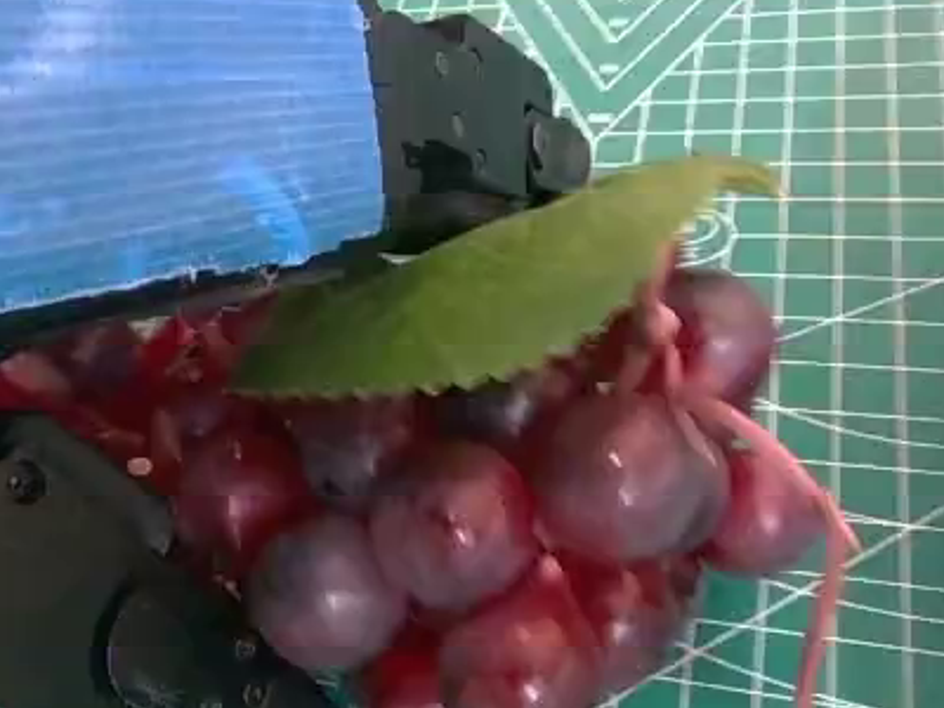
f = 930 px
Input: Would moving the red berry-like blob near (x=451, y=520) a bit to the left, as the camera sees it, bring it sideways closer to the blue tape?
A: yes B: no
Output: A: yes
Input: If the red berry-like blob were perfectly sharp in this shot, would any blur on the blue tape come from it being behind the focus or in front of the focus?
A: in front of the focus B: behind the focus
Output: A: in front of the focus
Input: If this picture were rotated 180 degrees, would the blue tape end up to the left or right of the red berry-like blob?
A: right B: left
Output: A: right
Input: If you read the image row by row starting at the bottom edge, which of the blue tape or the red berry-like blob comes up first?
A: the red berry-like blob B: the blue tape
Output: A: the red berry-like blob
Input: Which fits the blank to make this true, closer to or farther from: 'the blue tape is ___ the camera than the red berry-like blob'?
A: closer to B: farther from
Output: A: closer to
